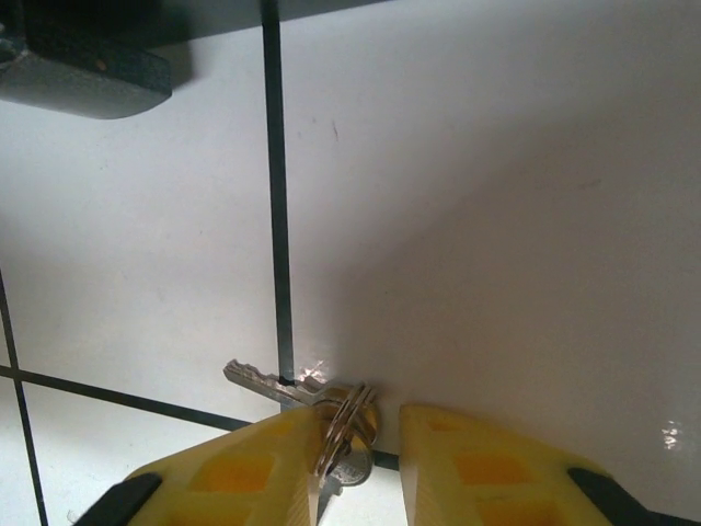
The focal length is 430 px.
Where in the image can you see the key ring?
[343,422]

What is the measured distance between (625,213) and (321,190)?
0.177 ft

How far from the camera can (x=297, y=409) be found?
0.280ft

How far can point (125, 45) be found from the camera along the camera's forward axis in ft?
0.252

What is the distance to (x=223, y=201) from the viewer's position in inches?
3.78

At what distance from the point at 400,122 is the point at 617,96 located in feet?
0.114

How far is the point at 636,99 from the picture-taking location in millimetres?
66

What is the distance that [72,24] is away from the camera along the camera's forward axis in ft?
0.222

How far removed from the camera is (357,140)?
0.083 m

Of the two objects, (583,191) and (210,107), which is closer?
(583,191)

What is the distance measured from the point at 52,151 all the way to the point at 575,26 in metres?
0.122

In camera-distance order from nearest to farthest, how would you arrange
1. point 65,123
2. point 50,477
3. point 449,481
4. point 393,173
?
point 449,481 → point 393,173 → point 65,123 → point 50,477

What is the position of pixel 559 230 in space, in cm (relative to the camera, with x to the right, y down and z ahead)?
(3.6, -0.6, 7.3)

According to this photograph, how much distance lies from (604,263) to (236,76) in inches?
3.09

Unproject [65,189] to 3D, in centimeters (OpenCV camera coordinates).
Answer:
(-7.5, -2.1, 11.3)

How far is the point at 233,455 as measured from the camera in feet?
0.231

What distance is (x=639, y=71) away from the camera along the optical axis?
65mm

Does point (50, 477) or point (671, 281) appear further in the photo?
point (50, 477)
